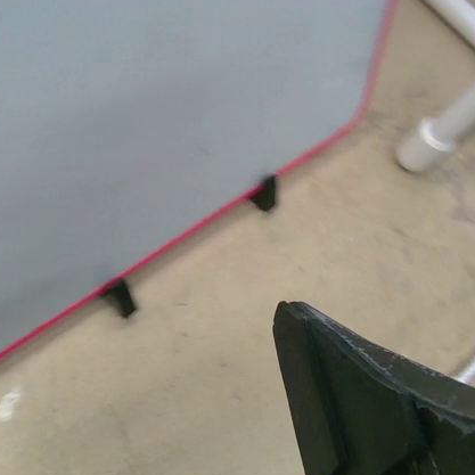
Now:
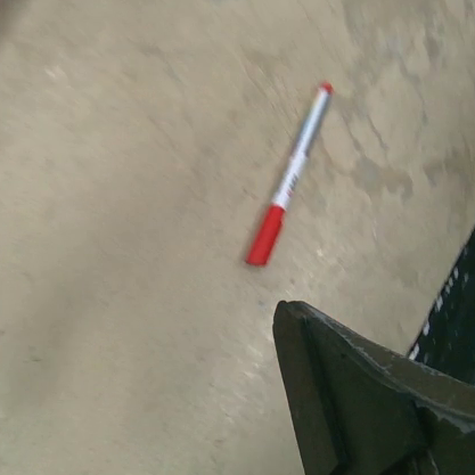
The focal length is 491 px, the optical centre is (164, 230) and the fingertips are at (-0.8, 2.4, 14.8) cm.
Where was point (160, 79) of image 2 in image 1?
[397, 252]
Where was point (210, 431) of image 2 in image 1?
out of view
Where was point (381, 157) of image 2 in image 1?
out of view
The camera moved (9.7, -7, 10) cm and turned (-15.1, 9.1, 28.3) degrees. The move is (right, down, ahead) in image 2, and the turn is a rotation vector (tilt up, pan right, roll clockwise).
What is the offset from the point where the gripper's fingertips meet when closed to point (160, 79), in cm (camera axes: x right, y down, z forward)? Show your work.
Match in image 1: (397, 252)
Lens distortion: small
Without the rotation = (397, 252) rotated by (15.1, -9.1, -28.3) degrees = (271, 33)
Shift in x = 271 − 160 = 111 px
Pixels from centre = 271 − 164 = 107 px
Depth = (focal length × move right − pixels from centre × move ahead) ÷ shift = (491 × 9.7 − 107 × 10) ÷ 111 = (4762.7 − 1070) ÷ 111 = 3692.7 ÷ 111 = 33.3 cm
Right of the camera = (x − centre x) × depth ÷ focal length = (160 − 164) × 33.3 ÷ 491 = -0.3 cm
Down from the camera = (y − centre y) × depth ÷ focal length = (79 − 230) × 33.3 ÷ 491 = -10.2 cm
Offset = (right, down, depth) − fingertips = (-0.3, -10.2, 33.3) − (-0.8, 2.4, 14.8) = (0.5, -12.6, 18.5) cm
Between the fingers? no
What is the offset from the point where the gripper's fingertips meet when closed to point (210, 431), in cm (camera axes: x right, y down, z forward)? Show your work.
Match in image 1: out of view, so can't triangulate
Estimated depth ≈ 28.4 cm
Right of the camera = (x − centre x) × depth ÷ focal length = (210 − 164) × 28.4 ÷ 491 = 2.7 cm
Down from the camera = (y − centre y) × depth ÷ focal length = (431 − 230) × 28.4 ÷ 491 = 11.6 cm
Offset = (right, down, depth) − fingertips = (2.7, 11.6, 28.4) − (-0.8, 2.4, 14.8) = (3.5, 9.2, 13.6) cm
Between the fingers? no
